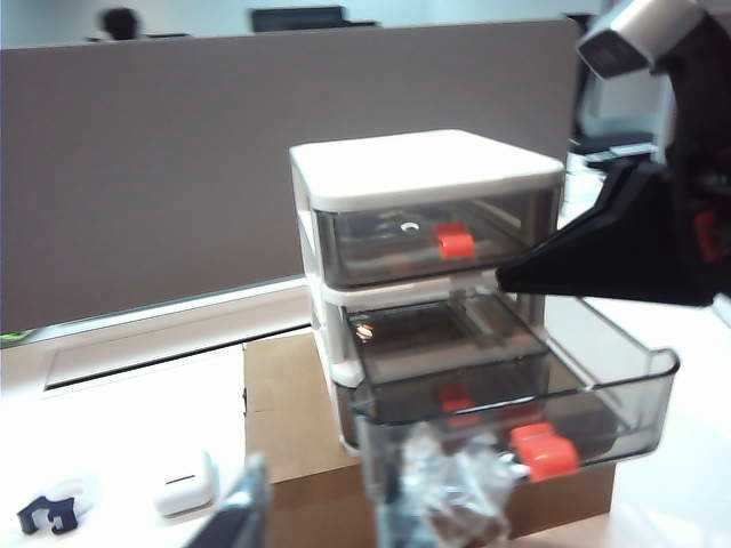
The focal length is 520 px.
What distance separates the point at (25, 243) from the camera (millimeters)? 639
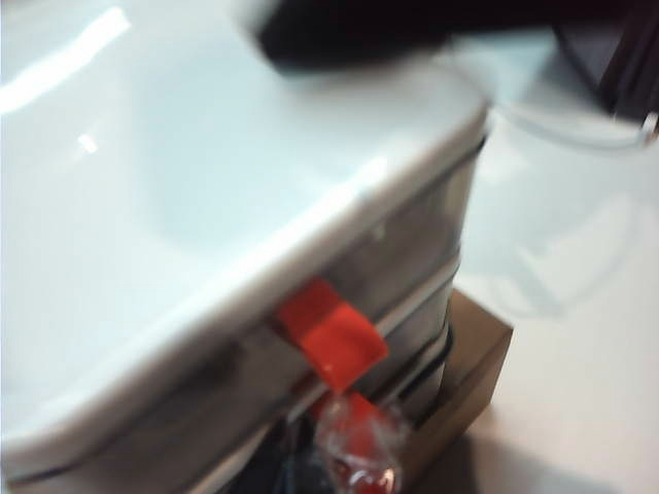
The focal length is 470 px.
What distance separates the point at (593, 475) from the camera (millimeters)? 282
